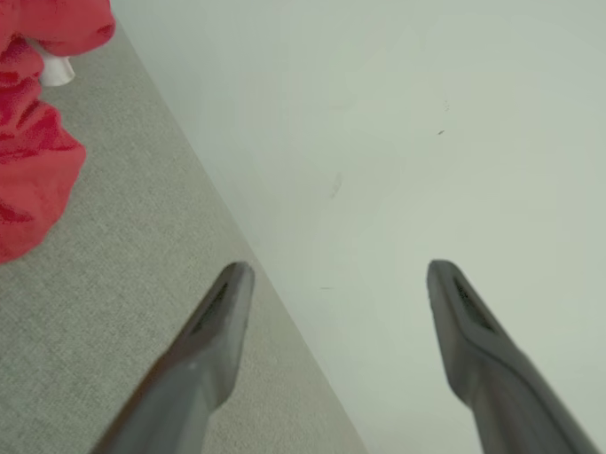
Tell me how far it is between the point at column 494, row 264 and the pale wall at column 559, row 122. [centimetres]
22.8 cm or so.
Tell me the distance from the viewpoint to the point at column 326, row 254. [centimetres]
Depth: 67.2 cm.
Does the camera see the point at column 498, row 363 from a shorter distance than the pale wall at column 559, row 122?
yep
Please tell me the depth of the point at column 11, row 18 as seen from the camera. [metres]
It's about 0.143 m away.
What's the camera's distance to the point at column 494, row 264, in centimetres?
That's 66.1 cm.
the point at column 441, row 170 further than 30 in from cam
nope
